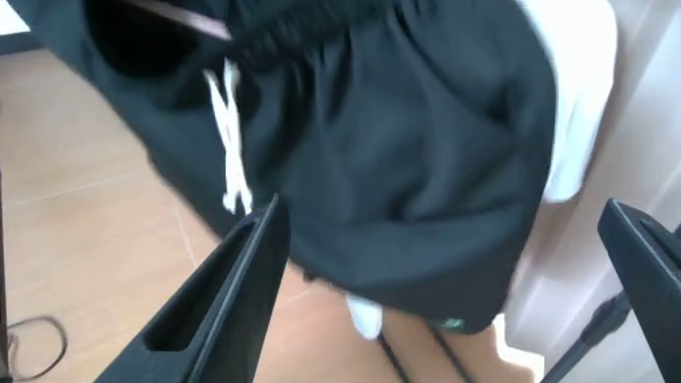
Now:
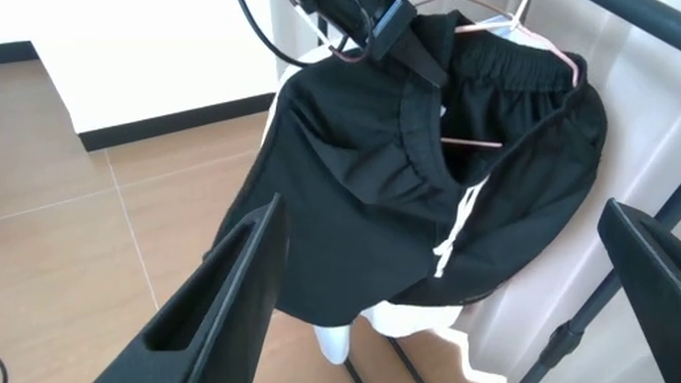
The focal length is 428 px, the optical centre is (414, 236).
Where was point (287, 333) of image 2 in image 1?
[321, 309]
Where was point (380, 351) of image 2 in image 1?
[414, 327]
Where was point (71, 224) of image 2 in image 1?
[119, 199]
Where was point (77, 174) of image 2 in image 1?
[124, 151]
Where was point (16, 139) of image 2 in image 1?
[69, 119]
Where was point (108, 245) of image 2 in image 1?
[153, 220]
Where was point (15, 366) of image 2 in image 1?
[73, 332]
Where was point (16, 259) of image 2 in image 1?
[71, 231]
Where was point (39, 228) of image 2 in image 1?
[91, 203]
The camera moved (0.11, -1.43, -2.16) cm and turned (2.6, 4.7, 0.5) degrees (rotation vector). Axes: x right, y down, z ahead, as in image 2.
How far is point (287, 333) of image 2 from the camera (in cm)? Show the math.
Same point in image 1: (321, 309)
Lens distortion: small
Corrected for the turn = (321, 309) rotated by (-2.6, -4.7, -0.5) degrees = (283, 332)
Disparity in x = 283 − 287 = -4 px, too small to triangulate
Estimated depth ≈ 141.1 cm
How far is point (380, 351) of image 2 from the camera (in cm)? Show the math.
Same point in image 1: (414, 327)
Lens distortion: small
Corrected for the turn = (414, 327) rotated by (-2.6, -4.7, -0.5) degrees = (380, 348)
Disparity in y = 348 − 351 = -3 px, too small to triangulate
Estimated depth ≈ 137.3 cm
